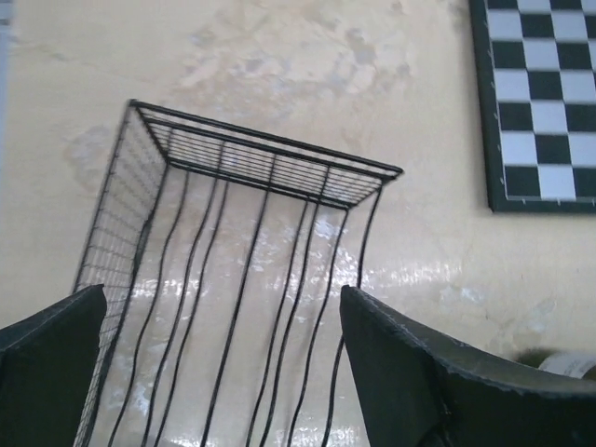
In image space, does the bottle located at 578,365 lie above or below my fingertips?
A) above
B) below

B)

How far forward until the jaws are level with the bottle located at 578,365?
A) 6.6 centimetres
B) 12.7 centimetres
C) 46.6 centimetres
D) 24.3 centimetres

A)

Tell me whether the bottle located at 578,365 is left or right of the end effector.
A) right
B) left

A)

